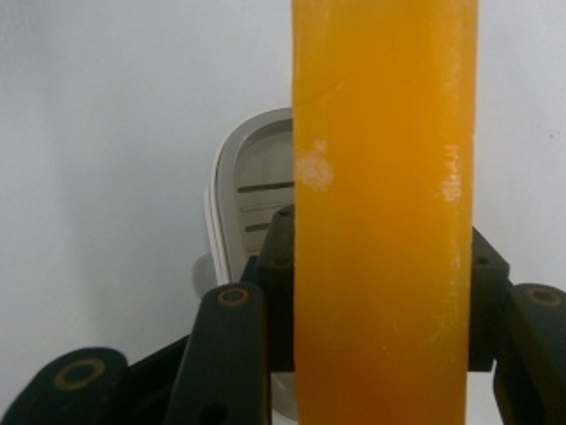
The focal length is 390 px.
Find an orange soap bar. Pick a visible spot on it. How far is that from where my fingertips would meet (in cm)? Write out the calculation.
Where the fingertips would meet: pixel (362, 241), depth ≈ 11.2 cm
Orange soap bar: pixel (382, 50), depth ≈ 6.6 cm
Forward = object depth − fingertip depth = 6.6 − 11.2 = -4.6 cm
Right of the fingertips ≈ 0.0 cm
Down from the fingertips ≈ -3.6 cm
Total distance = √(forward² + right² + down²) = √((-4.6)² + 0.0² + (-3.6)²) = 5.8 cm
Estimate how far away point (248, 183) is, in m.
0.152
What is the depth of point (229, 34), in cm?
20.8
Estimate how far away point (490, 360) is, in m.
0.080
